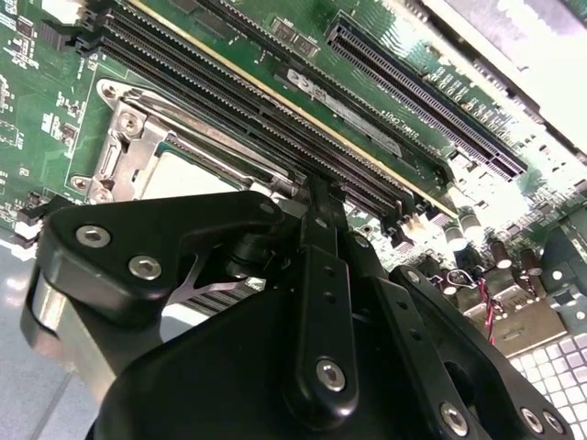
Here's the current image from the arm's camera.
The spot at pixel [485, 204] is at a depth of 15.8 cm.
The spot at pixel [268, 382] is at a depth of 6.5 cm.
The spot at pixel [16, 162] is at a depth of 17.0 cm.
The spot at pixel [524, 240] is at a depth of 17.0 cm.
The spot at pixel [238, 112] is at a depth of 13.8 cm.
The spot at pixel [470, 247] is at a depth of 17.5 cm.
